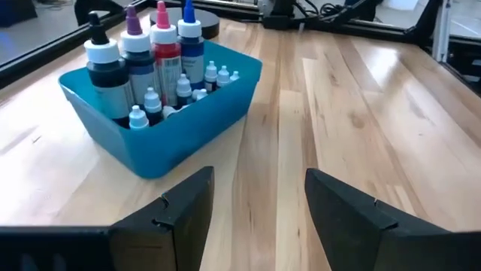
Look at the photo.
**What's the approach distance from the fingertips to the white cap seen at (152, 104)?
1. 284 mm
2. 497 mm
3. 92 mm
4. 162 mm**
4. 162 mm

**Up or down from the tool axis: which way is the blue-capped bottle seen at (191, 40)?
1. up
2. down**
1. up

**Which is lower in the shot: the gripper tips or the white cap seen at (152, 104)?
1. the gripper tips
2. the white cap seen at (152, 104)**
1. the gripper tips

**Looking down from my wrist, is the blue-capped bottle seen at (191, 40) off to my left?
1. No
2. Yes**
2. Yes

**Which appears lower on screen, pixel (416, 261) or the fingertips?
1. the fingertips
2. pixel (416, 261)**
2. pixel (416, 261)

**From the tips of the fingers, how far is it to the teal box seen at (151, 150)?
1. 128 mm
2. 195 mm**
1. 128 mm

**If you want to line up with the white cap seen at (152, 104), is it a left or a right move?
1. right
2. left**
2. left

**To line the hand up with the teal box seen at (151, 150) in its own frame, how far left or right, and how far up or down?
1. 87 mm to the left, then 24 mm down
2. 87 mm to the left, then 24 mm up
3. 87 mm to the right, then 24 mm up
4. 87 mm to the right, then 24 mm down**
1. 87 mm to the left, then 24 mm down

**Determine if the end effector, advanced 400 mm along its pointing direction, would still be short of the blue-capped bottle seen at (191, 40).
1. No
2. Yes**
1. No

